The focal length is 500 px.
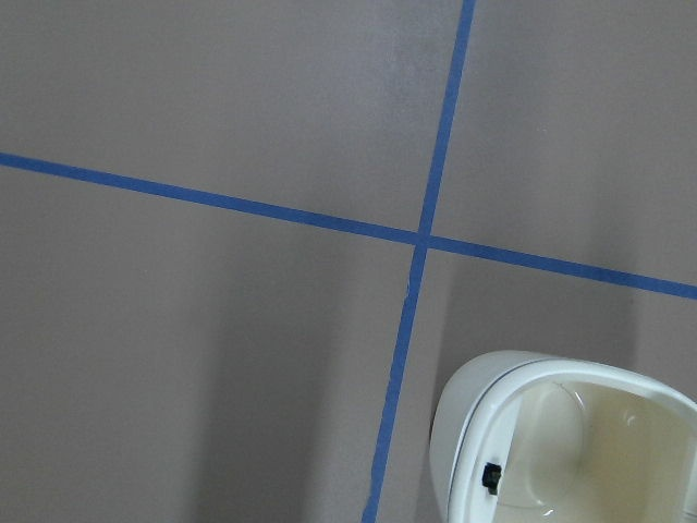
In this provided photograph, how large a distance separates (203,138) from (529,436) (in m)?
0.340

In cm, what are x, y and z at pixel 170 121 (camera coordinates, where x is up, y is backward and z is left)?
(11.3, -41.0, 14.6)

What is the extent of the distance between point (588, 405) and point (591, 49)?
0.279 m

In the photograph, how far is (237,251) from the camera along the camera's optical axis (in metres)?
0.397

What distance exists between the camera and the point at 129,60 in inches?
16.41

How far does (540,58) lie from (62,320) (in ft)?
1.425

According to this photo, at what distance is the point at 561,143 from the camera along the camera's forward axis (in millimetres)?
397

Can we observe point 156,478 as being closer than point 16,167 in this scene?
Yes

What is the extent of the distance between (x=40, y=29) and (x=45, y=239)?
0.179 meters

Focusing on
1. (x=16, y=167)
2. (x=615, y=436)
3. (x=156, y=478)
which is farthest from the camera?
(x=16, y=167)

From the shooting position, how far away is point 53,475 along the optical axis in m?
0.385

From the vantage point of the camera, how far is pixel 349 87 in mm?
408

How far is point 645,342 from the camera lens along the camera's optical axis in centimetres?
38.0

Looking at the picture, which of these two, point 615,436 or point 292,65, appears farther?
point 292,65

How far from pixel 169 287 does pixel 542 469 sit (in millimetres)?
313

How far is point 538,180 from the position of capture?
0.395 metres

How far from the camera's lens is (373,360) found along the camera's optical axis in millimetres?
386

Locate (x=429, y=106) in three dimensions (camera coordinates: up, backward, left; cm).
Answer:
(12.3, -40.4, -6.4)

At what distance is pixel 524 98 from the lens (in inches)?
15.83

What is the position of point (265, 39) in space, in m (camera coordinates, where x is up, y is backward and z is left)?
(0.181, -0.414, 0.070)

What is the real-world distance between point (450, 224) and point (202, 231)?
196mm

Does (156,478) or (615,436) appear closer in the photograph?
(615,436)

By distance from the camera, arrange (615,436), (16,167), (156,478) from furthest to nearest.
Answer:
(16,167) > (156,478) > (615,436)
